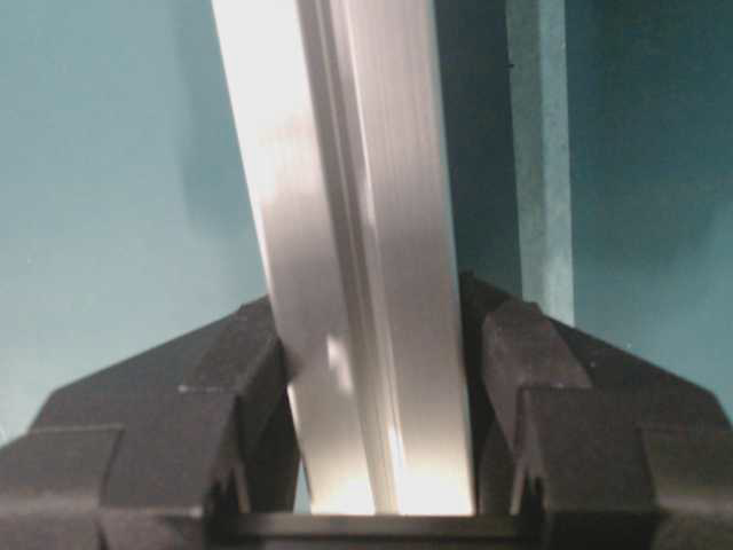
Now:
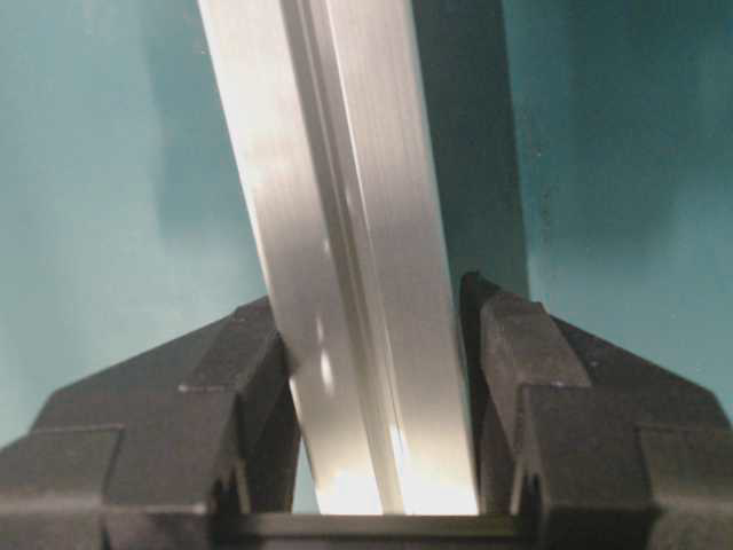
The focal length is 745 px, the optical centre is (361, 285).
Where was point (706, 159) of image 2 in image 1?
out of view
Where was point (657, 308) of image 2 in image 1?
out of view
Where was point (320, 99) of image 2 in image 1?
moved
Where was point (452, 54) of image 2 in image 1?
out of view
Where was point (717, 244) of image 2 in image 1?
out of view
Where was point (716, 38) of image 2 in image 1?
out of view
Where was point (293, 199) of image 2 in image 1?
moved
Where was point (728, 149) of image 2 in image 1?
out of view
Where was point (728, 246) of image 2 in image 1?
out of view
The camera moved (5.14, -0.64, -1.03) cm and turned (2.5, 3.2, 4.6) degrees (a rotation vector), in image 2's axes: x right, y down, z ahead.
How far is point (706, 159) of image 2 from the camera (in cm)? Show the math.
Same point in image 1: out of view, so can't triangulate
Estimated depth ≈ 16.8 cm
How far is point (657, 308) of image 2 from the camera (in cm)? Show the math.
Same point in image 1: out of view, so can't triangulate
Estimated depth ≈ 18.2 cm
